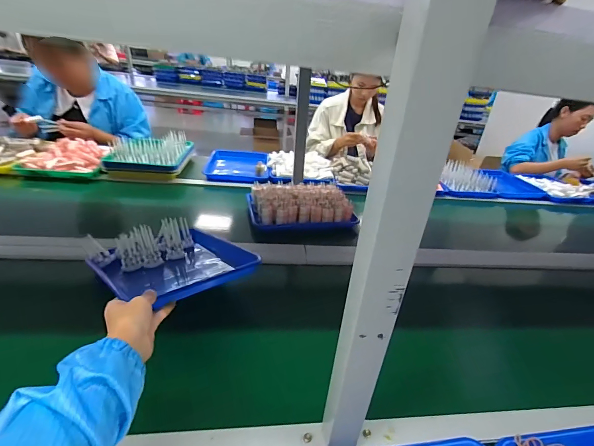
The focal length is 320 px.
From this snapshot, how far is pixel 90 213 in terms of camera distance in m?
1.509

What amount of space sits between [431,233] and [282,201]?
1.769 metres

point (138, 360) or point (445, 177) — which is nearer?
point (138, 360)

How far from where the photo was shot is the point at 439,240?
231.2 centimetres

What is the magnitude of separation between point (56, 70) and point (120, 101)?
0.221 metres

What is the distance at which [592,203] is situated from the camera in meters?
1.239

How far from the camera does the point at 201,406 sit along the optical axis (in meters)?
0.506

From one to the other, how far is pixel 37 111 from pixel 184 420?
141.5 centimetres

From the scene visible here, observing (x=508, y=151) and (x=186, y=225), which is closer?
(x=186, y=225)

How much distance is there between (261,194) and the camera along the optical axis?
0.977m

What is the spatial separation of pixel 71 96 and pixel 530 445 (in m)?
1.732

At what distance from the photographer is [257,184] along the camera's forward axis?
1.015m

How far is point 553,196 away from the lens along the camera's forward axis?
1287mm

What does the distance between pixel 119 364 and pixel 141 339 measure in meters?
0.074

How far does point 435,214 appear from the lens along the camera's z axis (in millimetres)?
2185

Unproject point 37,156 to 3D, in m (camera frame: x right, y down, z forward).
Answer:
(-0.850, -0.216, 1.138)

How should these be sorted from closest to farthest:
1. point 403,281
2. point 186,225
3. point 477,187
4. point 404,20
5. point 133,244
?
point 404,20 → point 403,281 → point 133,244 → point 186,225 → point 477,187

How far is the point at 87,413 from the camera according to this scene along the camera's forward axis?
288 mm

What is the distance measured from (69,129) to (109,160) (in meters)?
0.294

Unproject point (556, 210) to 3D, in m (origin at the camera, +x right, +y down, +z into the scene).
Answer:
(1.169, -0.056, 1.342)

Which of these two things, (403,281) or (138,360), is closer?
(403,281)

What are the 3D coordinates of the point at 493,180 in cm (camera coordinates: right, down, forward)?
(83.0, -17.7, 128.2)

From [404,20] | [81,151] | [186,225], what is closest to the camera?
[404,20]
